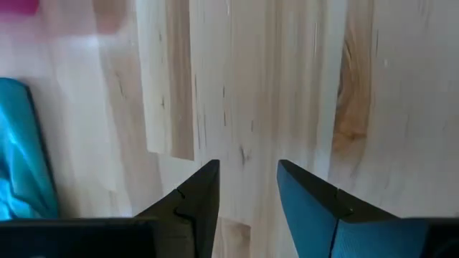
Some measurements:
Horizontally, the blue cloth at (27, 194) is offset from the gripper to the left.
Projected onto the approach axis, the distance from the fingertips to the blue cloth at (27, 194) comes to 11 cm.
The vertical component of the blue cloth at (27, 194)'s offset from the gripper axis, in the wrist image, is 9 cm down.
